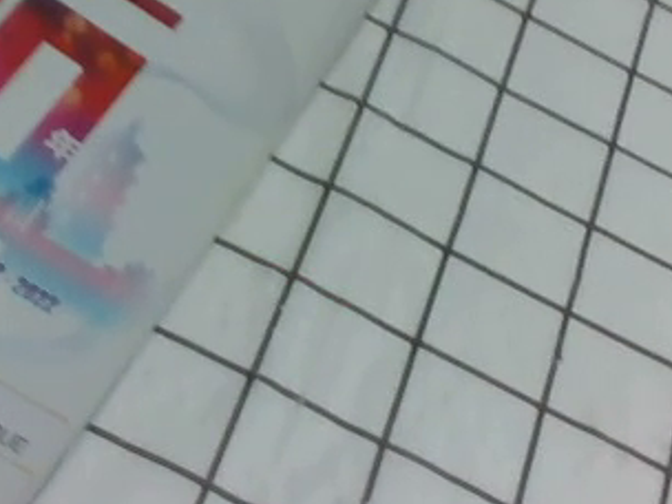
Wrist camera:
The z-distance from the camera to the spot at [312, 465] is 42cm.
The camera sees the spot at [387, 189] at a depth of 48cm.
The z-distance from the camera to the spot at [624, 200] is 51cm.
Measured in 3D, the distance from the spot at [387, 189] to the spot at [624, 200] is 10cm.
